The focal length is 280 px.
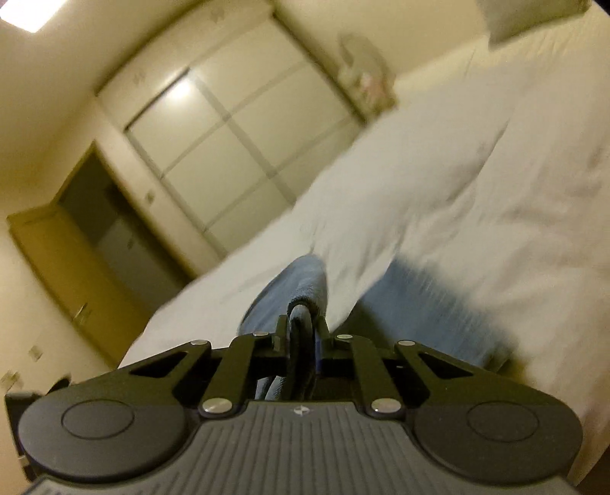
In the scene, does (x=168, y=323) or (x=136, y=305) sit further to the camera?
(x=136, y=305)

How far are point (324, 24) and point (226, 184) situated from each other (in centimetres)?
141.4

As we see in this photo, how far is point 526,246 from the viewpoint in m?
0.231

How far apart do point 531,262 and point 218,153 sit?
2.194 m

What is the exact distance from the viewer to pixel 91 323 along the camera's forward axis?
1.872 metres

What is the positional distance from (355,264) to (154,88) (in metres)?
2.457

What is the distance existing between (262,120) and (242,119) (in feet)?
0.521

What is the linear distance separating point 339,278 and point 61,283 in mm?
2474

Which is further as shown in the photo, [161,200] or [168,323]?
[161,200]

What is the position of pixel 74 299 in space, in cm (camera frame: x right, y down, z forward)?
(-196.6, 32.6, 181.9)

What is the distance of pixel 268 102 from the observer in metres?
1.930

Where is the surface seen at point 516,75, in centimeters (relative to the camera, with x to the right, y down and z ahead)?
(50.7, -44.7, 43.3)

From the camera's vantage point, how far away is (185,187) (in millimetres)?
2094

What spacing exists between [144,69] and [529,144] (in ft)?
9.152

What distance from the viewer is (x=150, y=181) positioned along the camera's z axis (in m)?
2.060

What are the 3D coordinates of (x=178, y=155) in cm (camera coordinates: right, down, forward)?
(-102.6, -85.3, 202.0)

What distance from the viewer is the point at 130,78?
5.976 feet

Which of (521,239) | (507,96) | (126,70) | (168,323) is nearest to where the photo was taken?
(521,239)

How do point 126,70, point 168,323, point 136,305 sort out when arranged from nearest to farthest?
point 168,323, point 126,70, point 136,305

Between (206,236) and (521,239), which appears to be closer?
(521,239)

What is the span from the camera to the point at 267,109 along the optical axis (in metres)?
1.946

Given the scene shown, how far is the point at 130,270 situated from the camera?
289.4 cm

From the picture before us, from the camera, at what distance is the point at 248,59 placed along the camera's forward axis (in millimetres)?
1818
